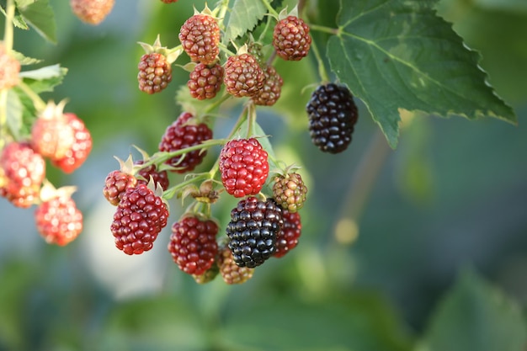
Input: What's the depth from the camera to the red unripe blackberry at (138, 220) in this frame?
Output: 397 mm
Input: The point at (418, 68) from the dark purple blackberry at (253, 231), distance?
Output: 97 mm
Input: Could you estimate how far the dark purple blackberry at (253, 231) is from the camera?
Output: 395 mm
